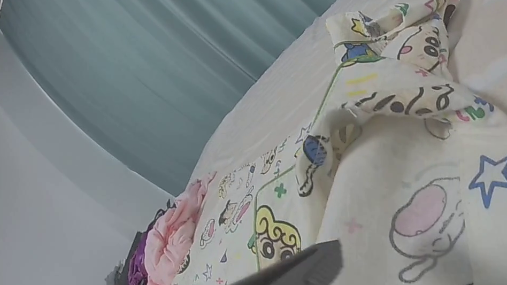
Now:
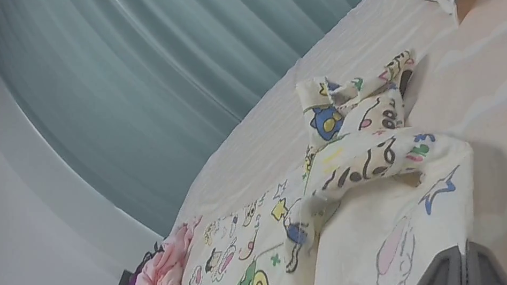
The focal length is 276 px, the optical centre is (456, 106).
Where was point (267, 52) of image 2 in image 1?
[286, 14]
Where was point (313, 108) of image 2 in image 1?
[344, 44]
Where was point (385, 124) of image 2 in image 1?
[427, 51]
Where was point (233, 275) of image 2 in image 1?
[248, 224]
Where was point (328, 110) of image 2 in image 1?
[360, 47]
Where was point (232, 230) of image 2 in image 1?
[248, 180]
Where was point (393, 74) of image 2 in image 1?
[438, 5]
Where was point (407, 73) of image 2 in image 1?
[451, 8]
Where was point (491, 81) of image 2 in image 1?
out of view
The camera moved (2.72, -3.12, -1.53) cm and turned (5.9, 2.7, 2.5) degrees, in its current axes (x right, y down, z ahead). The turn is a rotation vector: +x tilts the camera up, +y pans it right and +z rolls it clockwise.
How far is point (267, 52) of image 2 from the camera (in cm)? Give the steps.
Match in image 1: (286, 14)
Lens distortion: too large to triangulate
Estimated depth ≈ 129.4 cm
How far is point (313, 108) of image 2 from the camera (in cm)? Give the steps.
Match in image 1: (344, 44)
Lens distortion: too large to triangulate
Estimated depth ≈ 26.5 cm
